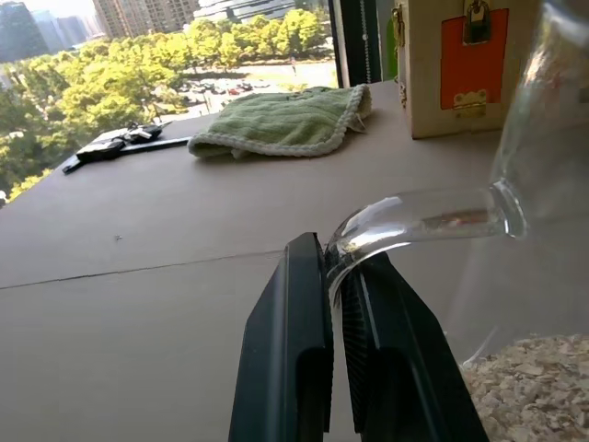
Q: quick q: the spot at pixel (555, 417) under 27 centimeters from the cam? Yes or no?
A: Yes
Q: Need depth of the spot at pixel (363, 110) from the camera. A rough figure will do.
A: ~42 centimeters
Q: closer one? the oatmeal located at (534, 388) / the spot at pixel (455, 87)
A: The oatmeal located at (534, 388)
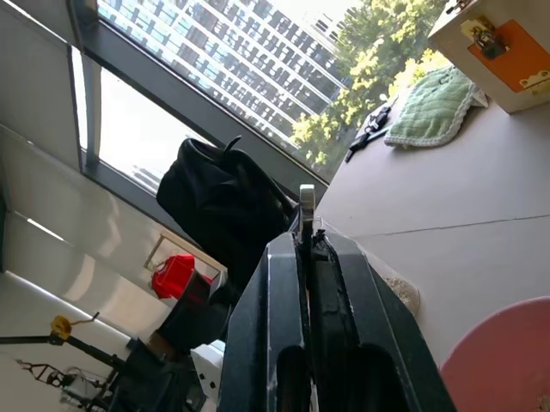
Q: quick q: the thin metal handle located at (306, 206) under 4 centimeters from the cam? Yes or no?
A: No
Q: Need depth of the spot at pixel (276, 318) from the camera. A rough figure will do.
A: ~6 centimeters
